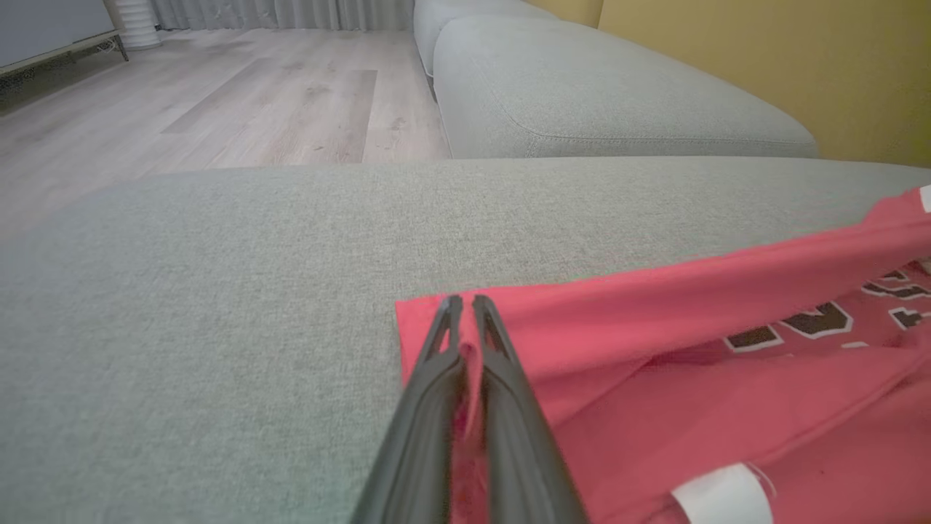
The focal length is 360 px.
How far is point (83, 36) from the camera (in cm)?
163.3
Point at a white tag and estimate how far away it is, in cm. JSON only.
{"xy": [722, 497], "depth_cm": 10.7}
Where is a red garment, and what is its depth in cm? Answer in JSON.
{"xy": [677, 394], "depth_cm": 14.1}
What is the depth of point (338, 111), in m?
1.435
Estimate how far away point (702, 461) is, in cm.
11.9
